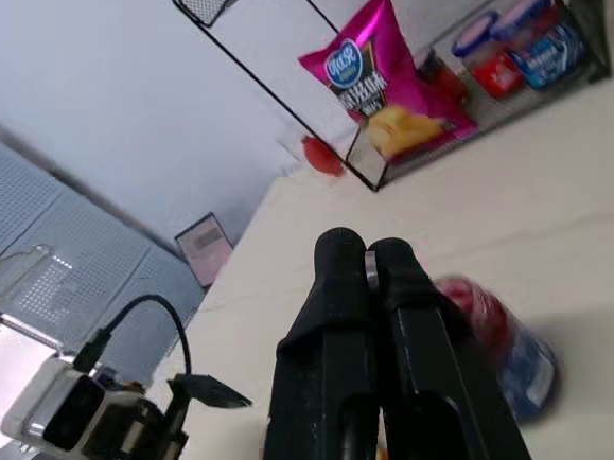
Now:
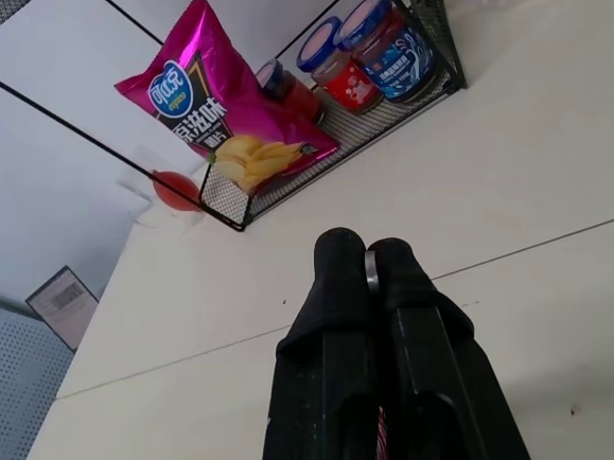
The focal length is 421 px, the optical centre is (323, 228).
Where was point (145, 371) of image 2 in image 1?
[279, 294]
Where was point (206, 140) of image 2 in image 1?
[364, 108]
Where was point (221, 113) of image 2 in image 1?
[381, 86]
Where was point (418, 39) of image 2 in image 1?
[571, 34]
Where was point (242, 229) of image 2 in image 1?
[376, 190]
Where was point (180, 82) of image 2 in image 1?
[354, 57]
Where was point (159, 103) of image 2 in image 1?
[332, 74]
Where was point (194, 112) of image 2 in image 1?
[359, 84]
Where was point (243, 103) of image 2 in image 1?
[401, 79]
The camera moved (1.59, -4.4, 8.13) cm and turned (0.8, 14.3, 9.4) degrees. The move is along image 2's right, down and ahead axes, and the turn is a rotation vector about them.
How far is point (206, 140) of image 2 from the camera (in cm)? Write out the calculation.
Same point in image 1: (364, 108)
Lens distortion: small
Corrected for the turn = (364, 108) rotated by (-0.8, -14.3, -9.4) degrees = (239, 116)
Disparity in x = 239 - 206 = 33 px
Pixels from centre = 239 - 323 = -84 px
Depth = (focal length * move right - pixels from centre * move ahead) / disparity = (421 * 1.59 - (-84) * 8.13) / 33 = (669.39 - (-682.92)) / 33 = 1352.31 / 33 = 41.0 cm
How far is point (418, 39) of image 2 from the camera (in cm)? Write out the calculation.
Same point in image 1: (571, 34)
Lens distortion: small
Corrected for the turn = (571, 34) rotated by (-0.8, -14.3, -9.4) degrees = (415, 33)
Disparity in y = 33 - 39 = -6 px, too small to triangulate
Estimated depth ≈ 34.1 cm
